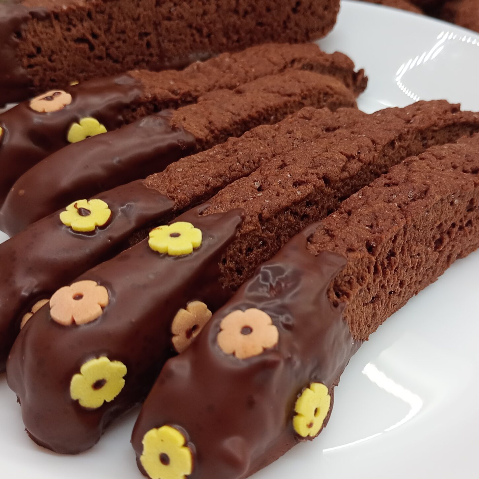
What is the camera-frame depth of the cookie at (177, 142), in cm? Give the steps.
Opposite edges: (0, 218), (363, 78)
Actual size across the line of sight ~ 10.4 cm
Size in pixels = sqrt((363 - 0)**2 + (218 - 78)**2) = 389 px
Focal length ~ 680 px
Distance from the camera = focal length * actual size / size in pixels = 680 * 10.4 / 389 = 18.2 cm
